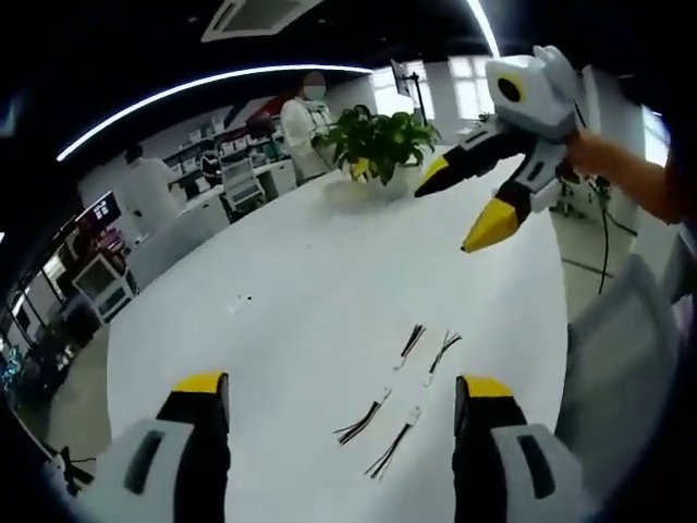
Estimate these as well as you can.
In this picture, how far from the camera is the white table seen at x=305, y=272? about 51.0 cm
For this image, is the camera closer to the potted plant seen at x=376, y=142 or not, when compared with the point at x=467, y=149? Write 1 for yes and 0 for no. 0
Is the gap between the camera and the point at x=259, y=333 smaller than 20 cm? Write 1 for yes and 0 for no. 0
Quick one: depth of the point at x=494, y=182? about 74.5 cm
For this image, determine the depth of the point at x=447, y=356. about 27.4 cm
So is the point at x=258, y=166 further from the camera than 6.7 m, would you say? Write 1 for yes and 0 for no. 0
